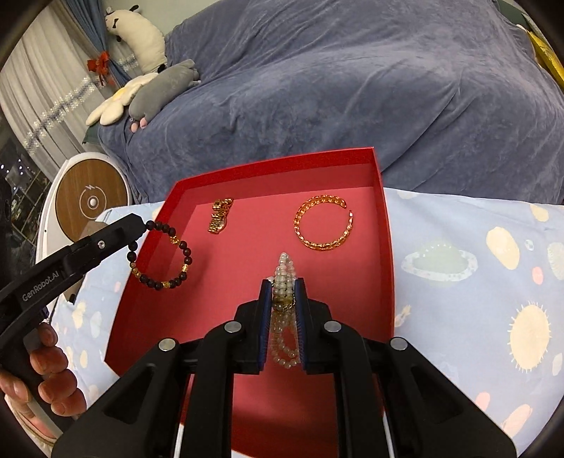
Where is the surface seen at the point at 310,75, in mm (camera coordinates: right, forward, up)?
(79, 493, 426)

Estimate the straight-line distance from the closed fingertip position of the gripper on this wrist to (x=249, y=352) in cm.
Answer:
6.3

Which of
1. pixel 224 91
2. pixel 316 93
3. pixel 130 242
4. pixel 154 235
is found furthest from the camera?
pixel 224 91

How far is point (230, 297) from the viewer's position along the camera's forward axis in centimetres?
19.2

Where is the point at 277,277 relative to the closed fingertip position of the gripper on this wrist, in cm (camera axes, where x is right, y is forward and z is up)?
(-0.4, 0.1, 0.7)

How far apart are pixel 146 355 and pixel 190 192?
24.5 centimetres

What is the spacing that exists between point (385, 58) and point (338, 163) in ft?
1.802

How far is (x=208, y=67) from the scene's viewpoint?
0.906 meters

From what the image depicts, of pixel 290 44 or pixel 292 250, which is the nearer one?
pixel 292 250

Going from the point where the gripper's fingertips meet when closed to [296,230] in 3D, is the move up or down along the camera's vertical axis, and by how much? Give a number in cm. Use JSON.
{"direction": "up", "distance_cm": 3.4}

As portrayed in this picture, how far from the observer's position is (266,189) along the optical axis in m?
0.243

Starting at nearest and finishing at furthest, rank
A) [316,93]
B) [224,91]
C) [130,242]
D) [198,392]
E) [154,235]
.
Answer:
[198,392] → [130,242] → [154,235] → [316,93] → [224,91]

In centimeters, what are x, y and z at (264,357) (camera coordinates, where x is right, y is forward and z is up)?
(-0.7, 6.8, -4.7)

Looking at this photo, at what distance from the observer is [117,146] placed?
0.842 metres

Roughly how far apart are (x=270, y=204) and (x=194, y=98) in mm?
758

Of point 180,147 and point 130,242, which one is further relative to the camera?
point 180,147

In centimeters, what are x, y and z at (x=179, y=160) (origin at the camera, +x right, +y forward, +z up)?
(-42.8, 79.9, 28.5)

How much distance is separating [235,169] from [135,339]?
22.2 centimetres

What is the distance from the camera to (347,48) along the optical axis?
0.552 meters

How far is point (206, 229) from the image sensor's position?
25.6 centimetres

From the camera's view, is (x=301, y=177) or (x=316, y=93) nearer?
(x=301, y=177)

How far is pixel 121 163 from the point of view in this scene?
896 mm

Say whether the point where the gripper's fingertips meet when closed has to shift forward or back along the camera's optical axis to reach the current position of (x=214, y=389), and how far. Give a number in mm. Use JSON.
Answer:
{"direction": "back", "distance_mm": 83}

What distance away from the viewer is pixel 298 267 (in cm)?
18.8

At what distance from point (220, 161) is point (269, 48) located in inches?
22.22

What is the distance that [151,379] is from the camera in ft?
0.162

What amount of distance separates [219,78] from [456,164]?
3.219 feet
